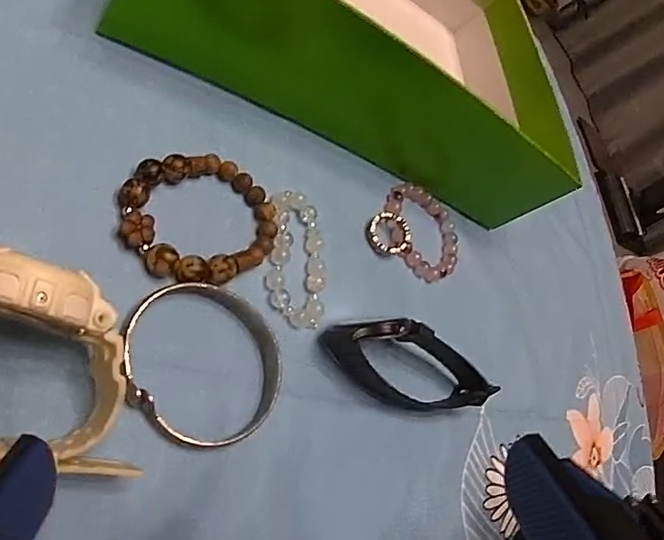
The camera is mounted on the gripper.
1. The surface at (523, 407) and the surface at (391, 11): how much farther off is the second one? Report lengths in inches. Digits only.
2.5
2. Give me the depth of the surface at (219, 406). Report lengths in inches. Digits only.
7.5
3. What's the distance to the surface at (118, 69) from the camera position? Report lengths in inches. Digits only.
8.2
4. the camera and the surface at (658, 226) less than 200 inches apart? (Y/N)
Y
